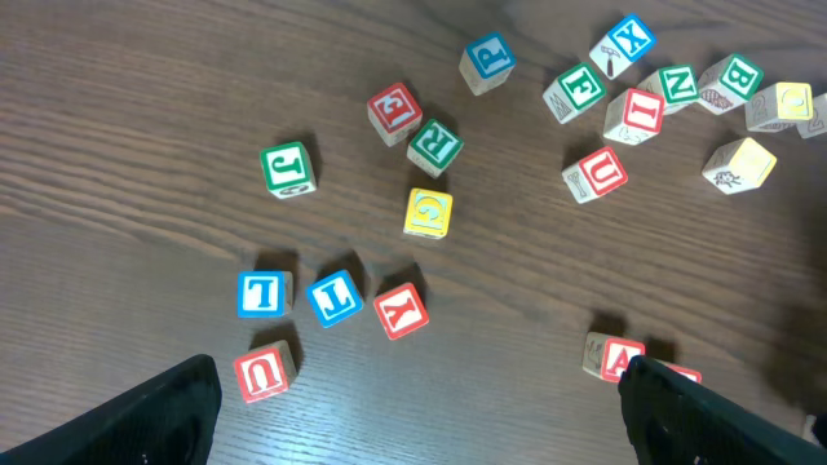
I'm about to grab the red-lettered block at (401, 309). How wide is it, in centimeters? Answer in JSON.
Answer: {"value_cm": 3}
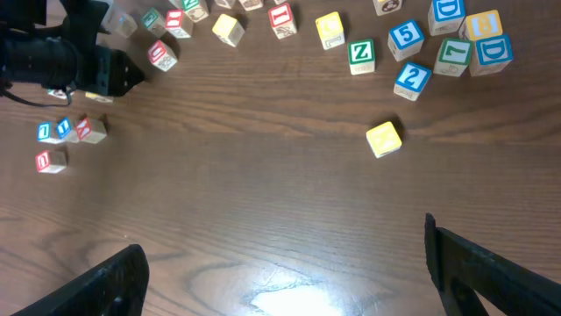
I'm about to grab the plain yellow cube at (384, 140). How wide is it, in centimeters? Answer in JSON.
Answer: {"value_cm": 3}
